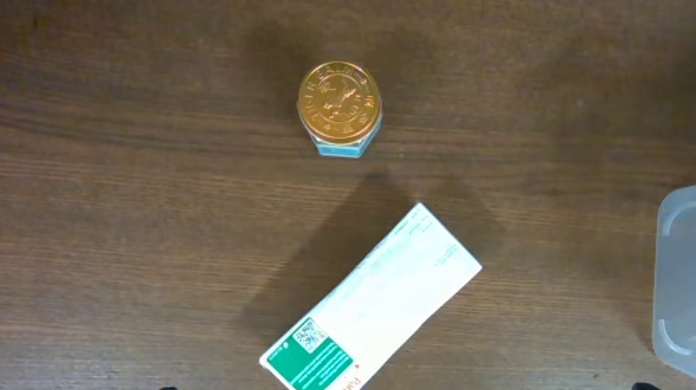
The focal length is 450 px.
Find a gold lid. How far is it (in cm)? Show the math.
Location: (339, 97)
Endpoints: (297, 102), (379, 102)
Size in pixels = 379 − 297 = 82 px
True size ≈ 3.9 cm
Distance from the camera = focal length × true size ÷ size in pixels = 450 × 3.9 ÷ 82 = 21.4 cm
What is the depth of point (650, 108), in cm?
29.0
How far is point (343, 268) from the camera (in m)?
0.269
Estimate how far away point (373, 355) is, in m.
0.243
